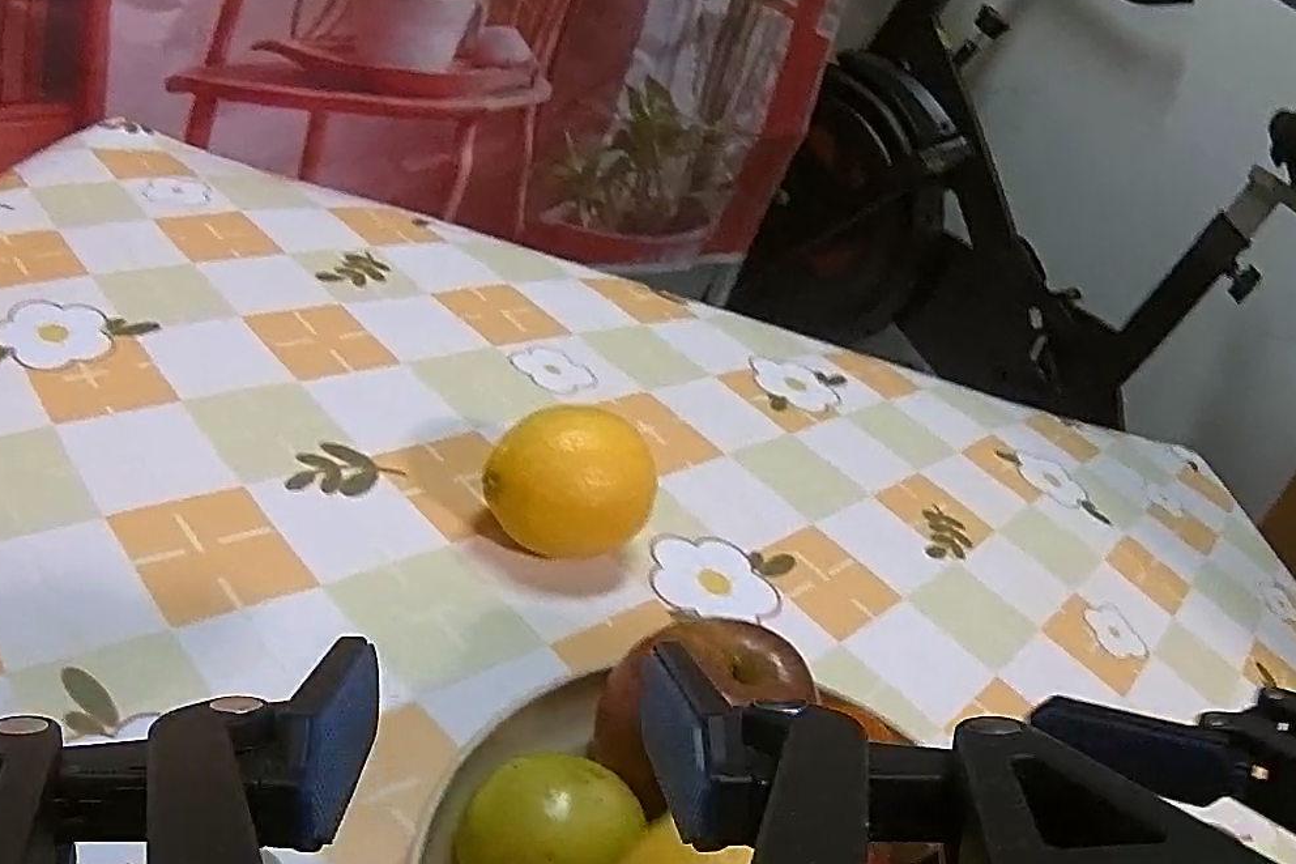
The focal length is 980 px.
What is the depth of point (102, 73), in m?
0.747
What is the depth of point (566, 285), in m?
0.569
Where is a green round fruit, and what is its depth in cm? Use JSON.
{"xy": [548, 839], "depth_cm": 21.8}
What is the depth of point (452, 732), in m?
0.287
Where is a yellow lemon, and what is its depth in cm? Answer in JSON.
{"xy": [571, 484], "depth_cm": 33.8}
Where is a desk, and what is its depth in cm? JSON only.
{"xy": [212, 464], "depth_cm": 35.6}
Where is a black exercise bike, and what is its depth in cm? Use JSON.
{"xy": [968, 132], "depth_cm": 128.2}
